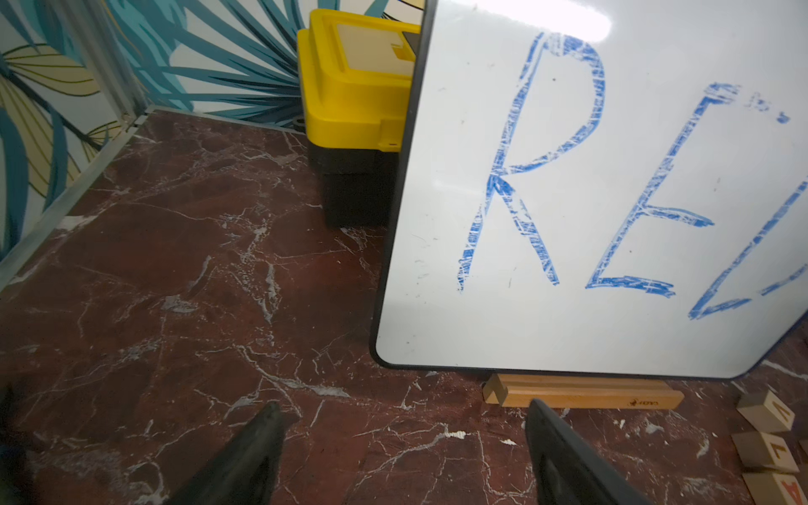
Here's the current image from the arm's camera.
Q1. Shift the hand to face the glossy white board at (612, 196): how much over and up or down? Answer in m. Format: JSON Count left and up as positive.
A1. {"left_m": -0.144, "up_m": 0.032}

Q2. Looking down the gripper's axis, how far ahead of the tips is the glossy white board at (612, 196)? Answer in m. Format: JSON
A2. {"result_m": 0.127}

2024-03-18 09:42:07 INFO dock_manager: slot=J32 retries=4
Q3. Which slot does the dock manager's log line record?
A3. The log line records slot J32.

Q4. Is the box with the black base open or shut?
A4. The box is shut.

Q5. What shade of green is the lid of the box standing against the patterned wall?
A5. The lid isn't green; it is yellow.

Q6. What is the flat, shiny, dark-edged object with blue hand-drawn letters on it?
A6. It is a whiteboard.

